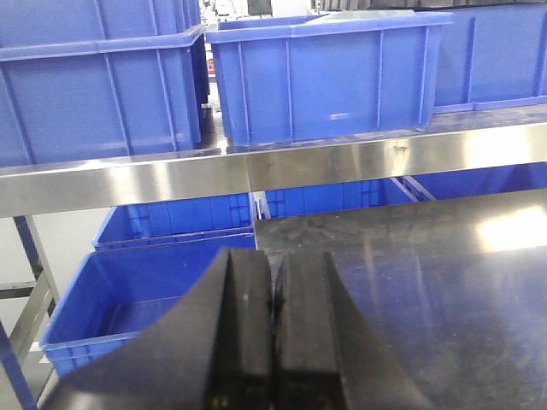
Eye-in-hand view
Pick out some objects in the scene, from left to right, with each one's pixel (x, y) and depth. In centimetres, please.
- blue plastic bin: [82, 100]; 58.3 cm
- blue plastic bin: [114, 295]; 103.2 cm
- blue plastic bin: [185, 220]; 116.2 cm
- blue plastic bin: [200, 68]; 71.2 cm
- blue plastic bin: [287, 79]; 61.2 cm
- metal shelf: [455, 289]; 44.0 cm
- metal shelf: [467, 140]; 59.8 cm
- blue plastic bin: [491, 57]; 72.3 cm

